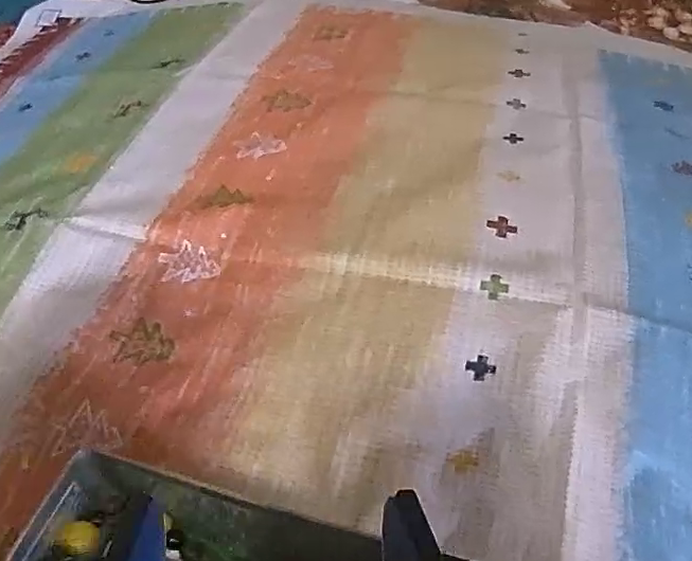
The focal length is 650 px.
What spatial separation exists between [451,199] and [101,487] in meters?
0.295

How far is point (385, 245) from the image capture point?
40.9 cm

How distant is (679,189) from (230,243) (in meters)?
0.335

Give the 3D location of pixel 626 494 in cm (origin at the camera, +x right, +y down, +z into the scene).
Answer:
(13.8, 9.9, 28.2)

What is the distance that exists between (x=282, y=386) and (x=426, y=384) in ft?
0.248

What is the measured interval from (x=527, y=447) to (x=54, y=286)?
0.304 metres

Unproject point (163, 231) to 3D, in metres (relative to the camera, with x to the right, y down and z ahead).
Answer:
(-0.123, -0.035, 0.430)

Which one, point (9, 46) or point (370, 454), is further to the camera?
point (9, 46)

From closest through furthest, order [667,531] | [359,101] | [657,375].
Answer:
1. [667,531]
2. [657,375]
3. [359,101]

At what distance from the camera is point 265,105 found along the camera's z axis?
1.776 feet

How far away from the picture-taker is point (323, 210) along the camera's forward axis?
439mm

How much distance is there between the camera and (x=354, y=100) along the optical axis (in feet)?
1.775

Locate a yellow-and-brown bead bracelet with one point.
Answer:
(80, 537)

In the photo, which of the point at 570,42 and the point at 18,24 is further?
the point at 18,24

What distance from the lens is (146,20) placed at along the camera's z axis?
0.709m

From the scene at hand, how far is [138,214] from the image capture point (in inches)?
17.47

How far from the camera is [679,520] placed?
0.892 ft

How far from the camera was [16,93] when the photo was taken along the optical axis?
0.617m
